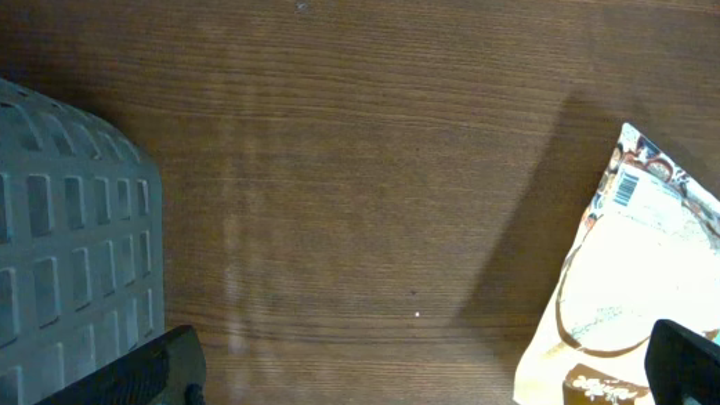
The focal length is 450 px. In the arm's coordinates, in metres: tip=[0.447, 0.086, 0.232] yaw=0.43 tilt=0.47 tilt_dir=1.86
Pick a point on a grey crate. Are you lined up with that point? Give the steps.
Grey crate: at (72, 181)
Going straight down, the gripper lands at: (405, 235)
Offset right in the image ≈ -0.162 m
Offset up in the image ≈ 0.037 m
Image right, in the arm's axes = (cos(yaw), sin(yaw)) = (cos(0.43), sin(0.43)) = (0.909, 0.417)
Image up, in the arm's axes = (-sin(yaw), cos(yaw)) = (-0.417, 0.909)
Move = offset right * image right + offset up * image up = -0.162 * (0.909, 0.417) + 0.037 * (-0.417, 0.909) = (-0.163, -0.034) m
Goal = tip + move = (0.447, 0.086) + (-0.163, -0.034) = (0.284, 0.052) m
Length of the move = sqrt((-0.163)^2 + (-0.034)^2) = 0.167 m
Lined up (within 0.02 m)? 0.167 >= 0.02, so no
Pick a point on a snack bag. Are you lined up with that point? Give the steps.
Snack bag: at (665, 248)
Going straight down, the gripper lands at: (405, 235)
Offset right in the image ≈ 0.183 m
Offset up in the image ≈ -0.007 m
Image right, in the arm's axes = (cos(yaw), sin(yaw)) = (cos(0.43), sin(0.43)) = (0.909, 0.417)
Image up, in the arm's axes = (-sin(yaw), cos(yaw)) = (-0.417, 0.909)
Move = offset right * image right + offset up * image up = 0.183 * (0.909, 0.417) + (-0.007) * (-0.417, 0.909) = (0.169, 0.070) m
Goal = tip + move = (0.447, 0.086) + (0.169, 0.070) = (0.616, 0.156) m
Length of the move = sqrt(0.169^2 + 0.070^2) = 0.183 m
Lined up (within 0.02 m)? 0.183 >= 0.02, so no
